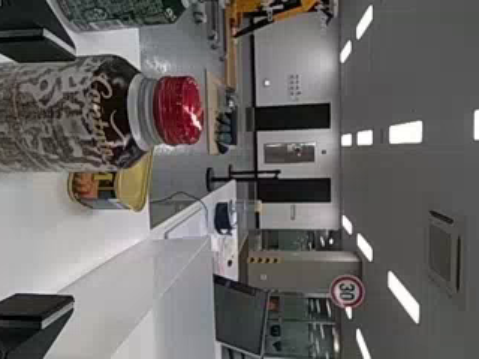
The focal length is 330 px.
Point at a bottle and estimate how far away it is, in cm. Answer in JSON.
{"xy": [75, 115], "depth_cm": 15.6}
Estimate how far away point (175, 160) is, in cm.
337.4
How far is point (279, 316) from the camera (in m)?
11.310
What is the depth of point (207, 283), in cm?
40.5
